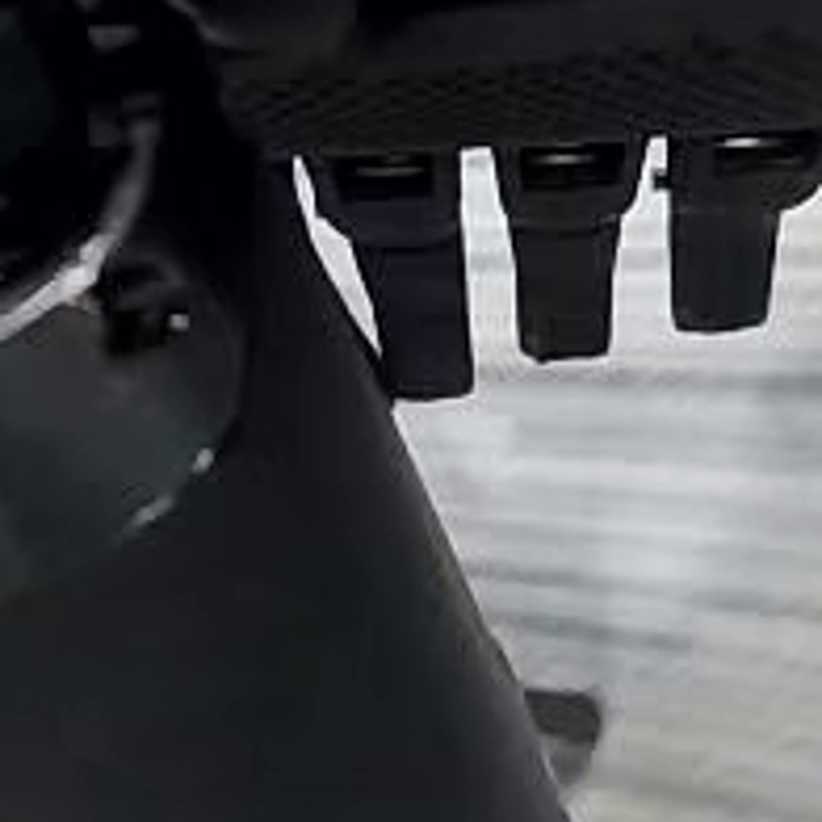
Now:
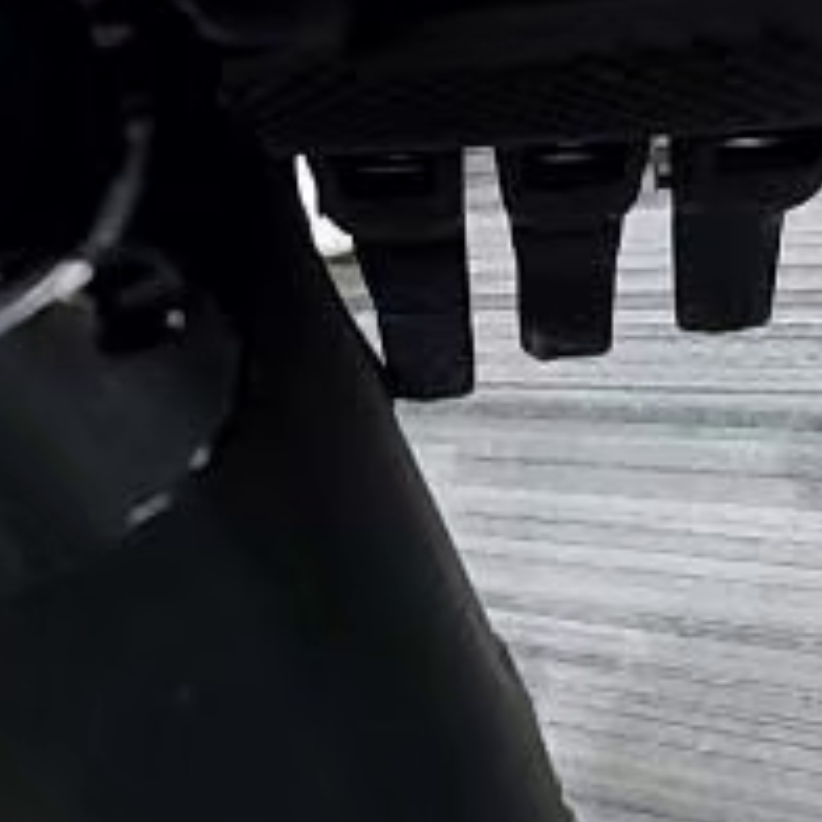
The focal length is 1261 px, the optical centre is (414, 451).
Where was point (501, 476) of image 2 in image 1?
[564, 446]
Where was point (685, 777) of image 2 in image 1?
[766, 766]
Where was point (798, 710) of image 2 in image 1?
out of view
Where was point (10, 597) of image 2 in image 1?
on the gripper
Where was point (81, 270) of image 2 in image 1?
on the gripper
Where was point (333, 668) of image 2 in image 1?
on the gripper
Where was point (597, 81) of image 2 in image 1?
on the gripper
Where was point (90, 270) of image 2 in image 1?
on the gripper
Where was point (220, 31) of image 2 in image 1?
on the gripper
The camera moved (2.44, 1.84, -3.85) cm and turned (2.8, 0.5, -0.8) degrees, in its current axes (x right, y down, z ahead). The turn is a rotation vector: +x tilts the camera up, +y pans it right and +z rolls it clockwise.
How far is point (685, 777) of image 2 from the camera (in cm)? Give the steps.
Match in image 1: (766, 766)
Lens distortion: small
Without the rotation = (766, 766) rotated by (-2.8, -0.5, 0.8) degrees = (754, 836)
Parallax in x = 754 - 685 = 69 px
Pixels from centre = 754 - 414 = 340 px
Depth = (focal length * move right - pixels from centre * move ahead) / parallax = (1261 * 2.44 - 340 * (-3.85)) / 69 = (3076.84 - (-1309)) / 69 = 4385.84 / 69 = 63.6 cm
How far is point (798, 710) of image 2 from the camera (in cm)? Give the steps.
Match in image 1: out of view, so can't triangulate
Depth by eye ≈ 62.7 cm
